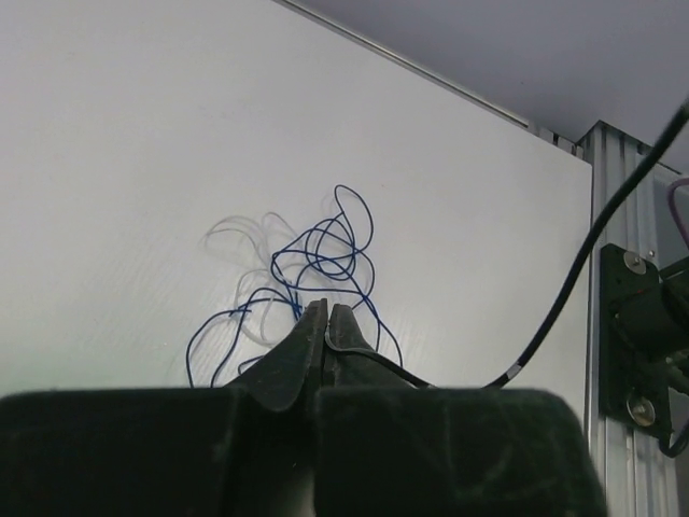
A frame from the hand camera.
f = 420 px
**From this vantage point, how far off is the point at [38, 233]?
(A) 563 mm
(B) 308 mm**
(B) 308 mm

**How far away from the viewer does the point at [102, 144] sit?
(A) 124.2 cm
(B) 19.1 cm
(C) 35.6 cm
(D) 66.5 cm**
(C) 35.6 cm

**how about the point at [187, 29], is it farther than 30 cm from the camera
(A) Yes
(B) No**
(A) Yes

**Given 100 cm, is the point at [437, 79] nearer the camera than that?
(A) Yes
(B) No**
(A) Yes

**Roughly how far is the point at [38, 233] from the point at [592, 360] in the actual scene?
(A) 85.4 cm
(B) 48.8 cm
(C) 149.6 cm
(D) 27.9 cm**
(B) 48.8 cm

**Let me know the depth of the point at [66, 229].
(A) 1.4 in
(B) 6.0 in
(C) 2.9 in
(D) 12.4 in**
(D) 12.4 in

